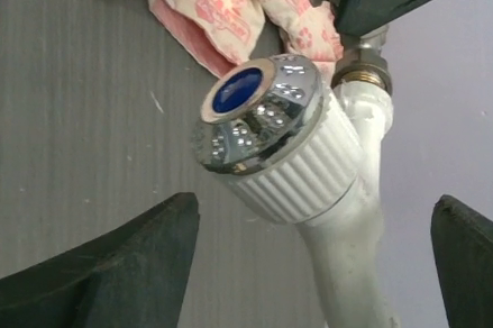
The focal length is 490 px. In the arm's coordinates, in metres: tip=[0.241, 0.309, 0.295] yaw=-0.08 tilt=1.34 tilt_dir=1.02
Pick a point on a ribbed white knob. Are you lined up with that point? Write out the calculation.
Ribbed white knob: pixel (259, 129)
Going straight down, the gripper lands at: (309, 199)
Error right in the image ≈ -0.040 m
Error up in the image ≈ 0.013 m
Image right, in the arm's axes = (cos(yaw), sin(yaw)) = (cos(-0.08), sin(-0.08)) = (0.997, -0.080)
Image up, in the arm's axes = (-sin(yaw), cos(yaw)) = (0.080, 0.997)
Move = error right × image right + error up × image up = -0.040 × (0.997, -0.080) + 0.013 × (0.080, 0.997) = (-0.039, 0.016) m
Goal = tip + move = (0.241, 0.309) + (-0.039, 0.016) = (0.202, 0.325) m
Length of the move = √((-0.039)² + 0.016²) = 0.042 m
Lined up (within 0.02 m)? 0.042 ≥ 0.02, so no
